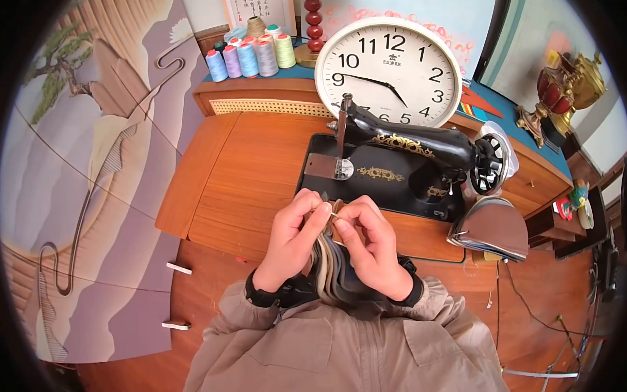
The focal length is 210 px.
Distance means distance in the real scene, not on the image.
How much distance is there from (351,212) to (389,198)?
291 millimetres

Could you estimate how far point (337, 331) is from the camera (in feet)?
0.72

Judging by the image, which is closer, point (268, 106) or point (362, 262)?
point (362, 262)

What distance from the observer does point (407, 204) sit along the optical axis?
492 mm

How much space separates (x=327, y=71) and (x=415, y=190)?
1.137 ft

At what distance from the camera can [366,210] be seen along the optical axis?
0.768ft

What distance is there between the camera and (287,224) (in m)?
0.23

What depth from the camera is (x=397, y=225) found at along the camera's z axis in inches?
17.52

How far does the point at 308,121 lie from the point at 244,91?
0.22 meters

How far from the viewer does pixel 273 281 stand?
24.7cm

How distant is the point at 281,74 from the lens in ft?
1.75

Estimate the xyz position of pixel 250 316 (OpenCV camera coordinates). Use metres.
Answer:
(-0.096, 0.181, 0.269)

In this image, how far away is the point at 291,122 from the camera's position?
568mm

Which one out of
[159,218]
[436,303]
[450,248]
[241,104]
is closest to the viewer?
[436,303]

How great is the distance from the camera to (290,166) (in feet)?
1.66

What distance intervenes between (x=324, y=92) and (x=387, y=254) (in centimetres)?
38.8

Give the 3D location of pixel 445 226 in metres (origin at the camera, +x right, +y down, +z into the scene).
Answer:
(0.316, 0.070, 0.428)

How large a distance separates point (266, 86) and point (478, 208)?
629 mm

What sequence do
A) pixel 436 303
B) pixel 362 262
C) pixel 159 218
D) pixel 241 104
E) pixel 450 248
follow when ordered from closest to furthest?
1. pixel 362 262
2. pixel 436 303
3. pixel 450 248
4. pixel 159 218
5. pixel 241 104

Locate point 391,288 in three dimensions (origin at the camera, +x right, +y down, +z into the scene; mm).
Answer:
(102, 122, 244)

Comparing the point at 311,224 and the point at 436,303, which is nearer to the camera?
the point at 311,224

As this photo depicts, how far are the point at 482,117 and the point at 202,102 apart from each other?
35.31 inches

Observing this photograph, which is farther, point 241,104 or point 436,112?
point 241,104
